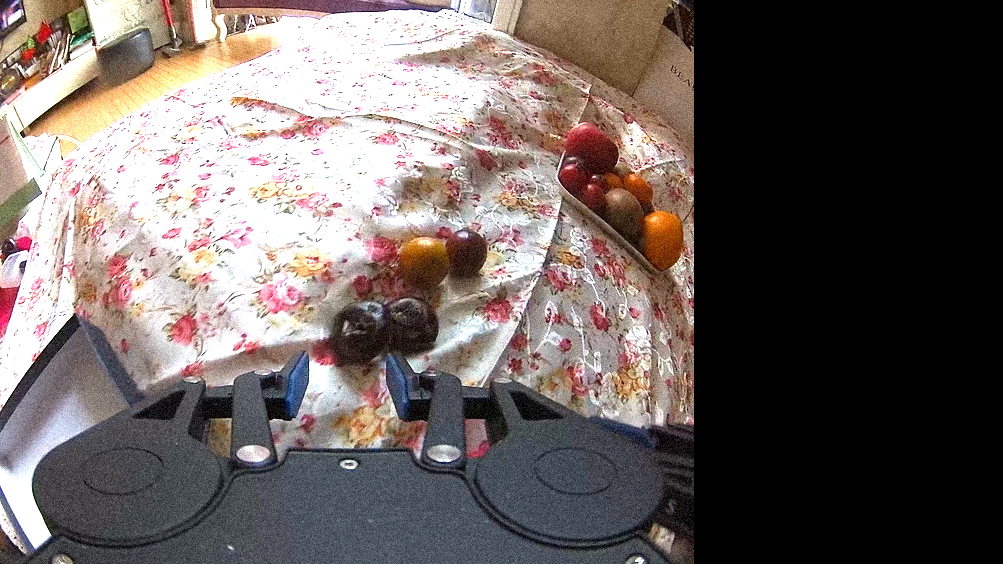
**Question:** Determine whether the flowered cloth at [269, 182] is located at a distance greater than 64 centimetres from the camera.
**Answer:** No

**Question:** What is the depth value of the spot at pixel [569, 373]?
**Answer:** 20.0 centimetres

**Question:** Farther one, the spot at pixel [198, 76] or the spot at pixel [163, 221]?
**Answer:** The spot at pixel [198, 76]

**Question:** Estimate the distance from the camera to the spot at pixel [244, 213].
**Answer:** 25.6 centimetres

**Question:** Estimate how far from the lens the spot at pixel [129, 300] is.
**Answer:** 22.1 centimetres

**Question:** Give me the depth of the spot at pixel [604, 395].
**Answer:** 18.9 centimetres

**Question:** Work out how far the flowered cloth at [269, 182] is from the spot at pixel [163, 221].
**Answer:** 10.3 centimetres

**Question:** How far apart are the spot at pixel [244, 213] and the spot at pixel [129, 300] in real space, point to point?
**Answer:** 12.3 centimetres

